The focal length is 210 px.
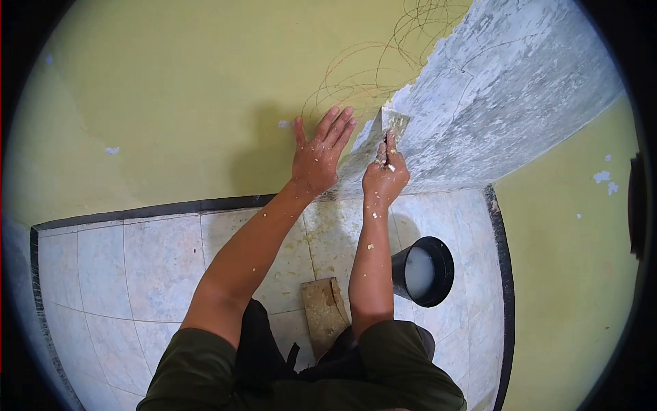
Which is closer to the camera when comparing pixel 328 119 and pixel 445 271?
pixel 328 119

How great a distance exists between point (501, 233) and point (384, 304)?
4.022ft

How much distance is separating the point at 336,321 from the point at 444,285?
1.376 ft

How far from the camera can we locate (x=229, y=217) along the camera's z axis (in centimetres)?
70.5

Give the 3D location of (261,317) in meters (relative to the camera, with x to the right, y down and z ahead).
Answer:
(-0.125, 0.223, 0.364)

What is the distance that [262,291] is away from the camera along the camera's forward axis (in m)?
0.674

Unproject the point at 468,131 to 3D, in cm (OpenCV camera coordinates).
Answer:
(40.0, -20.5, 45.3)

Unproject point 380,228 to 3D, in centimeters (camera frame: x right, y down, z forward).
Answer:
(9.9, 3.8, 36.0)

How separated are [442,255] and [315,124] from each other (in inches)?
24.55

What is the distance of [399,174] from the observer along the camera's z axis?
0.343 metres

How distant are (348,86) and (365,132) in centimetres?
14.4

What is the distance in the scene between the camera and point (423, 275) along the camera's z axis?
0.686 m

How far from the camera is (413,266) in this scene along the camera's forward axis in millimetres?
692

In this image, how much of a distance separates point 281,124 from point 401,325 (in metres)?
0.428

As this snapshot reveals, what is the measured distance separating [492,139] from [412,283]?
0.583 m

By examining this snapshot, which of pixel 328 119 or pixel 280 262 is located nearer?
pixel 328 119

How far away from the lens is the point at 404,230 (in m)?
0.881

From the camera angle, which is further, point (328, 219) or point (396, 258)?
point (328, 219)

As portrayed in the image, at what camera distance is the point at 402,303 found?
0.783m

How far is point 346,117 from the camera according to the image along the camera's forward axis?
0.348 metres

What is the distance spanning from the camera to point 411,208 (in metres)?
0.930
